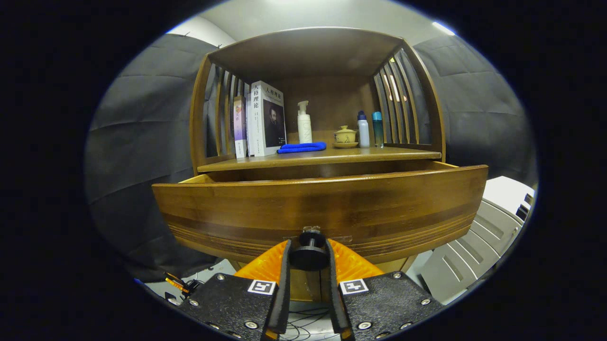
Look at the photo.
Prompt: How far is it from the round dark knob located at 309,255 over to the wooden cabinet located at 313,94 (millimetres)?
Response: 613 mm.

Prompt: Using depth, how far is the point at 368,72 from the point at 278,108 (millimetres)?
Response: 399 mm.

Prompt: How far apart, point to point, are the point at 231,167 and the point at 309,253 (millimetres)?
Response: 234 mm.

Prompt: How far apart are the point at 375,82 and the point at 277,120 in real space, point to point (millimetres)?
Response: 422 mm.

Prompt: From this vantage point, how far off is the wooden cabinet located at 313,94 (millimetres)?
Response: 533 mm.

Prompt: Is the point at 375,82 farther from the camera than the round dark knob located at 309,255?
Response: Yes.

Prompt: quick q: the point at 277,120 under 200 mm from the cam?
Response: No.

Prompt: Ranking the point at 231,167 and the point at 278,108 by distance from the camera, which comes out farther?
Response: The point at 278,108.

